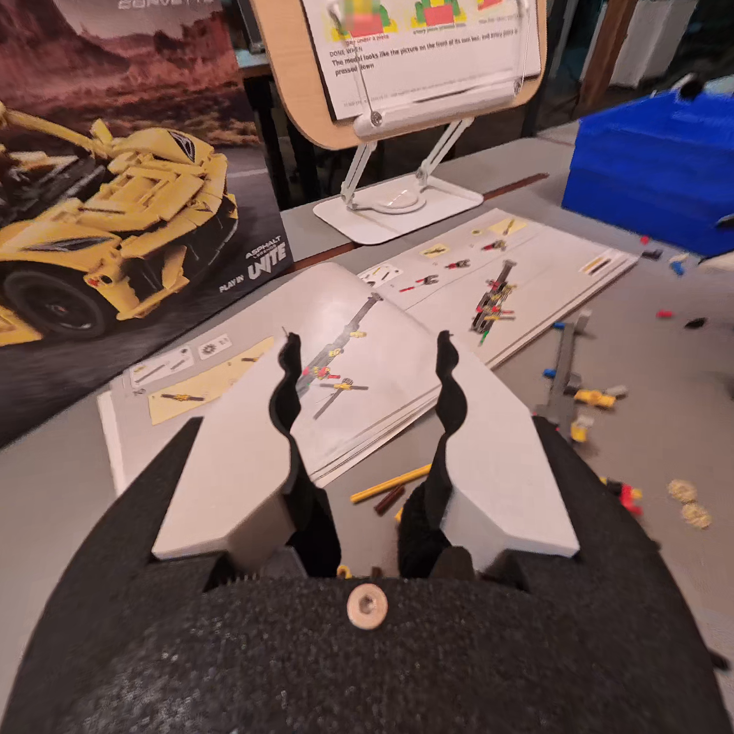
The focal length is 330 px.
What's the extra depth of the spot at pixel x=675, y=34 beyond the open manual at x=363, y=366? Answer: 330.7 centimetres.
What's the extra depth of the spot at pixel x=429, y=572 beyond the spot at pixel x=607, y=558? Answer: 11.7 centimetres.
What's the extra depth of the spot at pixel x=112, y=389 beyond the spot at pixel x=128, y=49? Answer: 6.2 centimetres.
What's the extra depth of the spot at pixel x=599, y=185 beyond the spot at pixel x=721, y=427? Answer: 19.3 centimetres.
